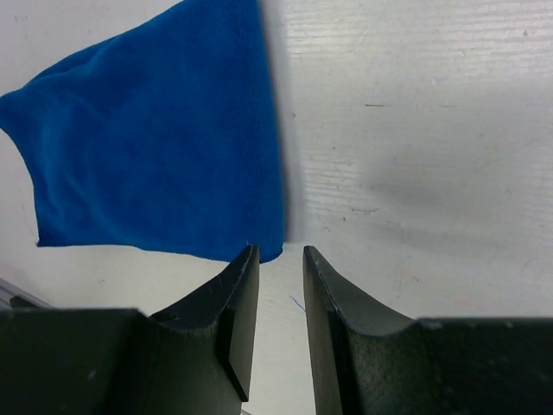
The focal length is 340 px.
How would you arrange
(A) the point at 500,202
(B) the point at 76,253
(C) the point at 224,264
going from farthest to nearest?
(B) the point at 76,253, (C) the point at 224,264, (A) the point at 500,202

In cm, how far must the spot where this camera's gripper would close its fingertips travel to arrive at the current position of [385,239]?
7.4

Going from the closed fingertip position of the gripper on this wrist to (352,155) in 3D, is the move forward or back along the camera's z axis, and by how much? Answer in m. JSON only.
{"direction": "forward", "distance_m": 0.039}

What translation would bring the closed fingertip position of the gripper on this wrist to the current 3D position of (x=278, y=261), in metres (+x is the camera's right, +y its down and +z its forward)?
(-0.002, 0.016, 0.089)

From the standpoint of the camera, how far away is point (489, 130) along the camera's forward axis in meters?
0.152

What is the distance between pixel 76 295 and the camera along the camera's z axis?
1.399ft

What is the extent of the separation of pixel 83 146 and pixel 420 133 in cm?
26.0

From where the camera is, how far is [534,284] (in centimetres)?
16.2

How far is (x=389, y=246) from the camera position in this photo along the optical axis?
0.636 ft

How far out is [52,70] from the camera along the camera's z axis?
0.930 feet

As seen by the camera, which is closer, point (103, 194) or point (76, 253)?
point (103, 194)

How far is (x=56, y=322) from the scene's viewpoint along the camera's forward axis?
0.033m

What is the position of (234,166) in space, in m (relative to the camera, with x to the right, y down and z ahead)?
(-0.032, -0.031, 0.223)

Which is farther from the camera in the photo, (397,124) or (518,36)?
(397,124)

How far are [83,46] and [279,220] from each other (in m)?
0.223

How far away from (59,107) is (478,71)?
0.301 meters

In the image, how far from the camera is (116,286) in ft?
1.204

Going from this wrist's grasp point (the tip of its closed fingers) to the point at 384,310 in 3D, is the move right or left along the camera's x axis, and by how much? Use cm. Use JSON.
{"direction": "right", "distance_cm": 2.5}

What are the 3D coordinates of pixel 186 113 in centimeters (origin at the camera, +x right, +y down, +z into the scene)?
(-6.6, -6.7, 23.0)

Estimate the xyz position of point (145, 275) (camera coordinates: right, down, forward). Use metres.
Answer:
(-0.135, 0.061, 0.331)

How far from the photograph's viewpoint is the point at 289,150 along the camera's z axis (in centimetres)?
20.8

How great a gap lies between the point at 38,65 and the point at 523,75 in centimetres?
38.4

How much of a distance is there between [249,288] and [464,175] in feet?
0.395

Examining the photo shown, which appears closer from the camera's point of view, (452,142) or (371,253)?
(452,142)

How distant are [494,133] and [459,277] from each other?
75 millimetres

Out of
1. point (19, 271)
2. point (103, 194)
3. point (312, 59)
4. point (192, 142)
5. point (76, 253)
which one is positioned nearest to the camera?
point (312, 59)

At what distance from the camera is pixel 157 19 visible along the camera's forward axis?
0.698ft
